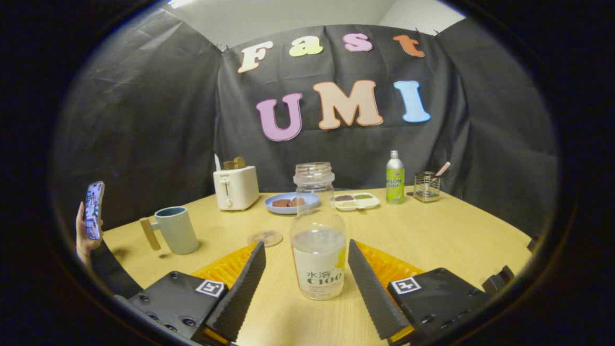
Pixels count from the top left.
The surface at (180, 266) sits 0.235 m from the camera.
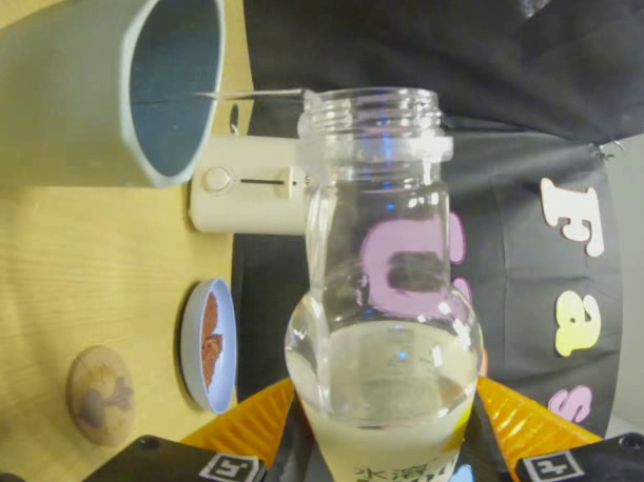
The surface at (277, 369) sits 0.809 m from the camera.
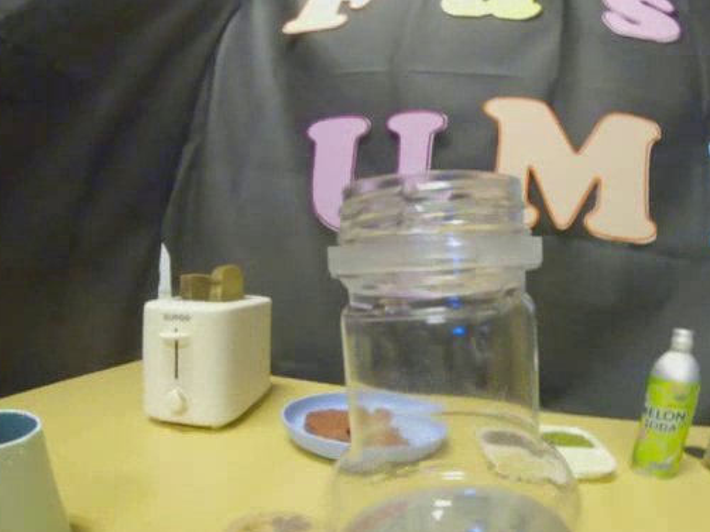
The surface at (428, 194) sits 0.088 m from the camera.
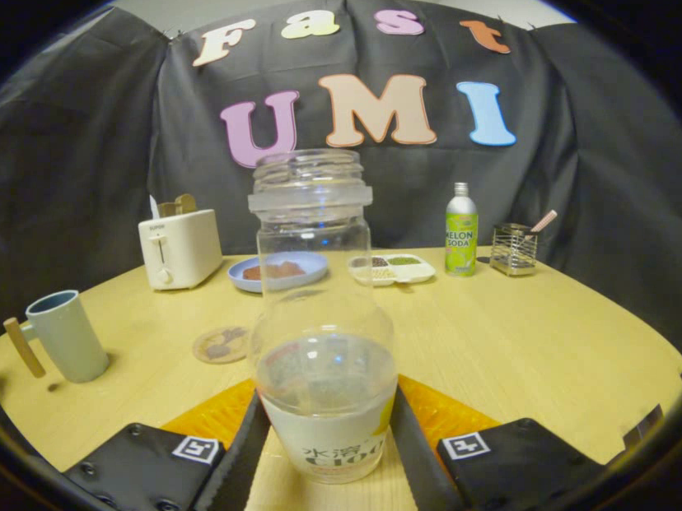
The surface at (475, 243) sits 0.478 m from the camera.
